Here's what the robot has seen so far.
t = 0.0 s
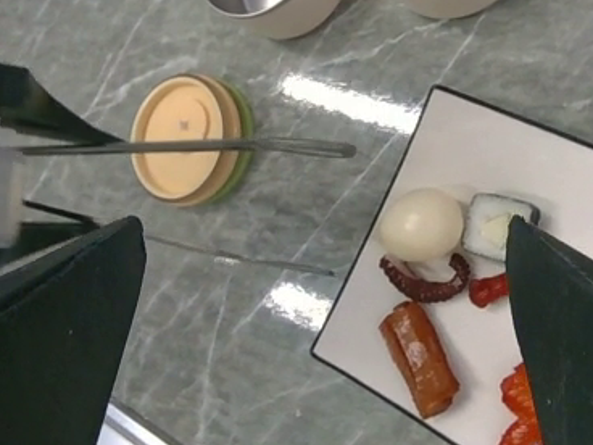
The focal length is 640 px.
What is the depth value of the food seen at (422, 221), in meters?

0.408

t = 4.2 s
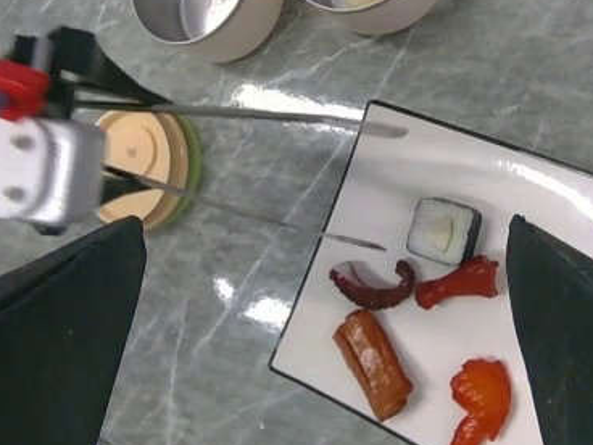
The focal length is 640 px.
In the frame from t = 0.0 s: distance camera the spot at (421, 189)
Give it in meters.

0.419

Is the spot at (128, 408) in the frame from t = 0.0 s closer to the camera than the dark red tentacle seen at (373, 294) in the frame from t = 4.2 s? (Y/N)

N

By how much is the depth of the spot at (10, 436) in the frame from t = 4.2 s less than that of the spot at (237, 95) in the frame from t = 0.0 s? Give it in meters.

0.442

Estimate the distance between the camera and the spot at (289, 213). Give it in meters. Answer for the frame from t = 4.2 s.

0.513

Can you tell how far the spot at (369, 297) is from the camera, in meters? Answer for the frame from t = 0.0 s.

0.457

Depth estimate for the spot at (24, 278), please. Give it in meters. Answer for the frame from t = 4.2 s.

0.108

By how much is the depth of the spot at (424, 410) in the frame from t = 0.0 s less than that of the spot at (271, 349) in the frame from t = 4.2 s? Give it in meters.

0.098

